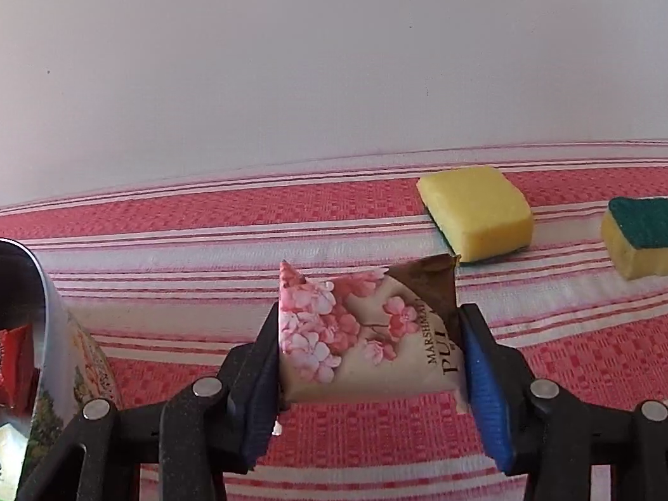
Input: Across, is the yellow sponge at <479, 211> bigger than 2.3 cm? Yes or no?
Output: yes
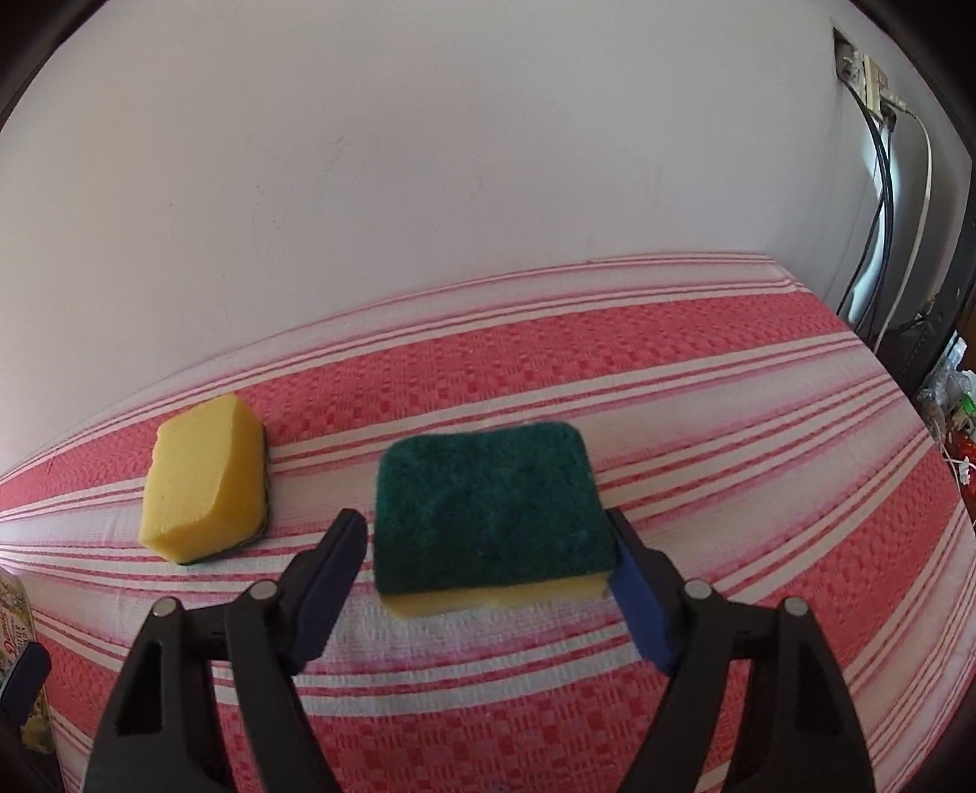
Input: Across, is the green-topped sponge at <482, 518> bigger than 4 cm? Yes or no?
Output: yes
